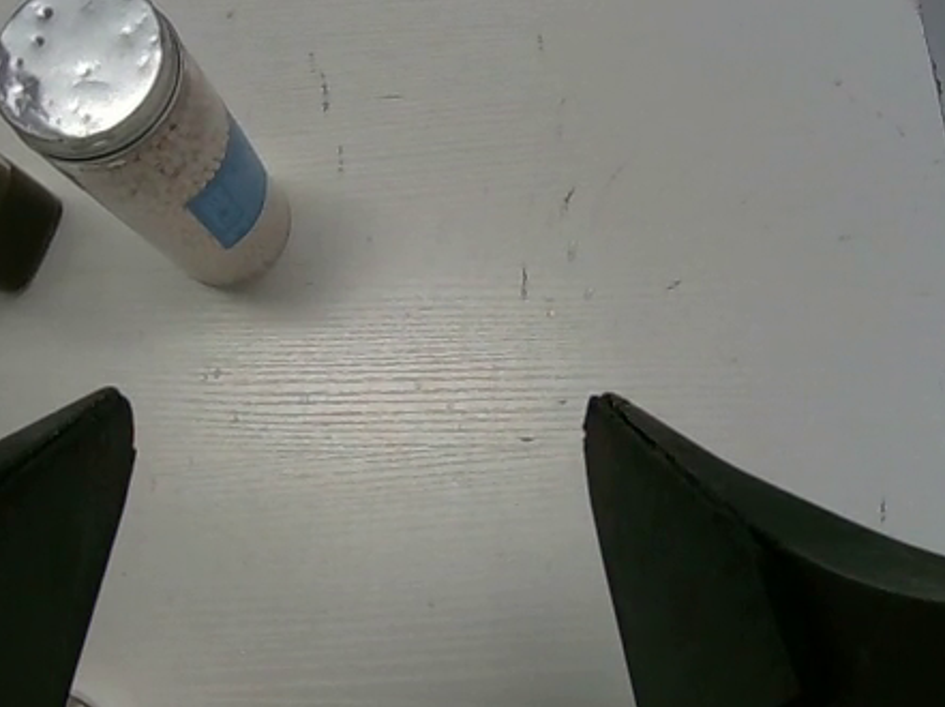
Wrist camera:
[INFO] measured fingertip distance to the small blue label (mm): 189
[INFO] fingers to the silver-lidded bottle at [99, 84] forward along the gripper's axis (mm): 129
[INFO] the silver-lidded bottle at [99, 84] horizontal offset from tool tip (mm): 82 left
